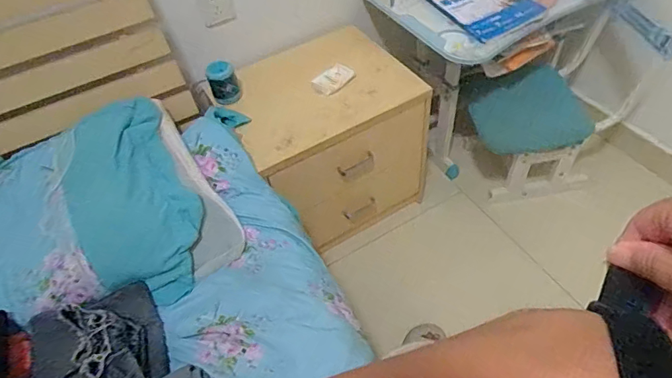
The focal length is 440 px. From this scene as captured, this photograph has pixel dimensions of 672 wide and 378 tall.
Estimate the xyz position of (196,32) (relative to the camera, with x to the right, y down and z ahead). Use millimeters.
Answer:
(-343, -386, 1098)

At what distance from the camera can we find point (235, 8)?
1.148 metres

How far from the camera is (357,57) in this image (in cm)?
115.1

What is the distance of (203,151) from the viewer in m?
0.955

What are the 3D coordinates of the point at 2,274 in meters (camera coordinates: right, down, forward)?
(-0.564, 0.145, 0.765)

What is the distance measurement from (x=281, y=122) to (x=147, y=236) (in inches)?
16.62

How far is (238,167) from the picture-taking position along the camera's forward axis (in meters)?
0.972

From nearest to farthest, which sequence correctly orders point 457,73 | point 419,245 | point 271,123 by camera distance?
point 271,123 < point 457,73 < point 419,245

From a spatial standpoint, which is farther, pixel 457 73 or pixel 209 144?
pixel 457 73

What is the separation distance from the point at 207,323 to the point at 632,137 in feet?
4.119

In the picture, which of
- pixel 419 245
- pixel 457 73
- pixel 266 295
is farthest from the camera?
pixel 419 245

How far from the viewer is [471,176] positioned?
1.514 metres

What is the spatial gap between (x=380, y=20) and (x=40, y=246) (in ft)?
3.367

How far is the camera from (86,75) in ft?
3.126

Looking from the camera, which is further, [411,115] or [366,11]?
[366,11]

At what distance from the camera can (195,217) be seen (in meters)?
0.847

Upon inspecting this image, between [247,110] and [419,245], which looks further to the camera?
[419,245]

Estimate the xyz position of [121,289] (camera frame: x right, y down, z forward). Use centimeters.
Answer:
(-38.0, 17.8, 79.2)

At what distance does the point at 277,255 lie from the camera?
0.849 m

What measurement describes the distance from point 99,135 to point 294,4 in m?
0.638

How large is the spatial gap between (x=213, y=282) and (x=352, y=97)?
55.9 cm

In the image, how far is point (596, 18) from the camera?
1238 mm

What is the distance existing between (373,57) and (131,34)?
57.1 cm
